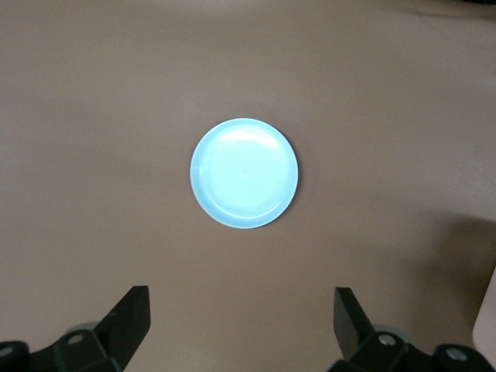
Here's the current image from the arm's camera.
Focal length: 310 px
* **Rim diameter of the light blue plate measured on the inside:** 0.17 m
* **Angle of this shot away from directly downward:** 14°
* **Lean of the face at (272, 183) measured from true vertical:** 85°
